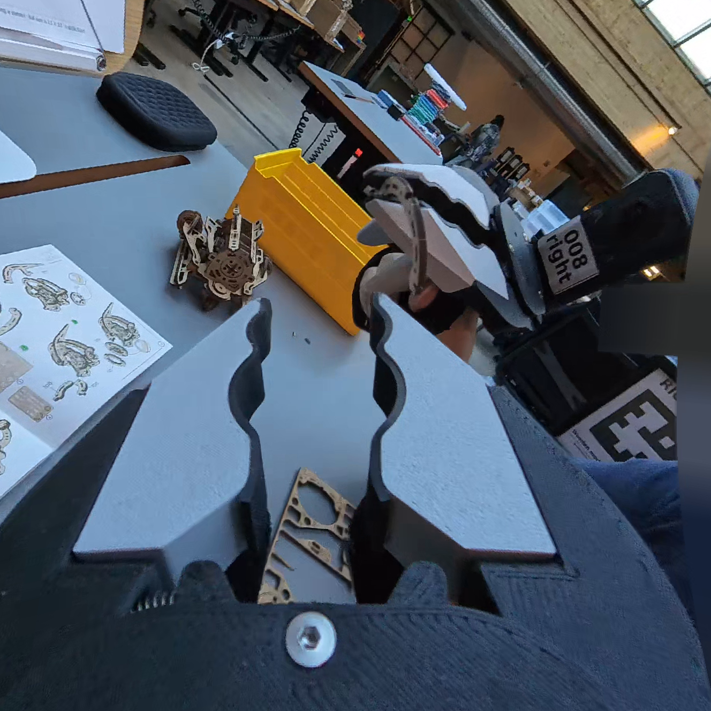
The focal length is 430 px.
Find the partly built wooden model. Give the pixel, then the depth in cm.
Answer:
[221, 265], 44.4 cm

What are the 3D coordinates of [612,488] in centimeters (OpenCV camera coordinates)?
(23.9, 12.2, 43.4)

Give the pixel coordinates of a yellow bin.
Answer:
(304,231)

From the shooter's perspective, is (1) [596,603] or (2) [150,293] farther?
(2) [150,293]

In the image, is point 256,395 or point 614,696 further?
point 256,395

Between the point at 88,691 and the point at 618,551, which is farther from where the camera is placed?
the point at 618,551

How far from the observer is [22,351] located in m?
0.279

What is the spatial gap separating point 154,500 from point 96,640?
2.2cm

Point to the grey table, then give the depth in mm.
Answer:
(121, 226), 445 mm

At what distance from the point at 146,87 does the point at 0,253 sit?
42.3cm

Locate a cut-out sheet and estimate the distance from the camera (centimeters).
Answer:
(310, 532), 38.7 centimeters

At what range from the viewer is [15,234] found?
13.60 inches

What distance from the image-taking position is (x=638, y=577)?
64 mm

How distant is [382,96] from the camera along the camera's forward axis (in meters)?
3.337

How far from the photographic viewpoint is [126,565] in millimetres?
61

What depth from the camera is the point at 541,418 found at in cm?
243.4

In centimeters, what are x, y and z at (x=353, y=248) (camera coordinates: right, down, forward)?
(-0.9, -20.2, 78.6)

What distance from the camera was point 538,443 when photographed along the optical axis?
84 mm

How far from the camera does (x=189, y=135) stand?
0.619m

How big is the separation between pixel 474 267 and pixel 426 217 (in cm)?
3.9

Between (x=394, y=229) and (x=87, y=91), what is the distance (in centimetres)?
62.9
